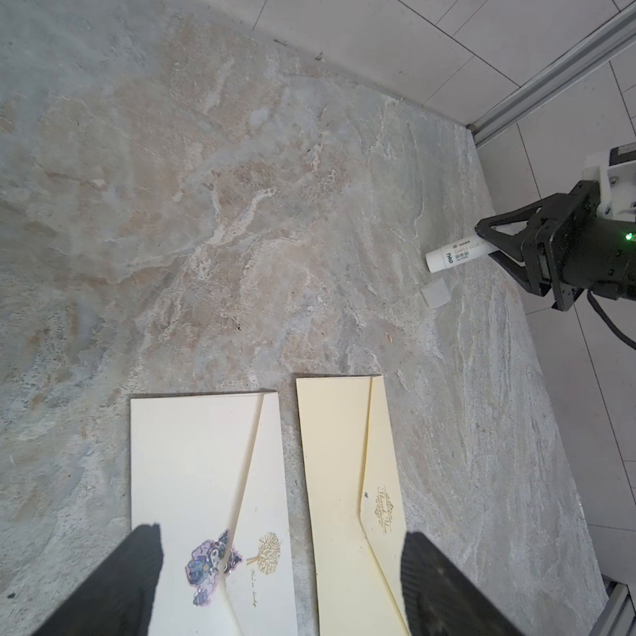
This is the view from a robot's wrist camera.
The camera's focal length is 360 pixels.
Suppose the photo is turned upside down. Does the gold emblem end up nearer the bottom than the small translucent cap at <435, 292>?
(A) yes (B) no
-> B
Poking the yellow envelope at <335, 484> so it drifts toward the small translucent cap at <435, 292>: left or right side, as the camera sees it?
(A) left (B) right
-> A
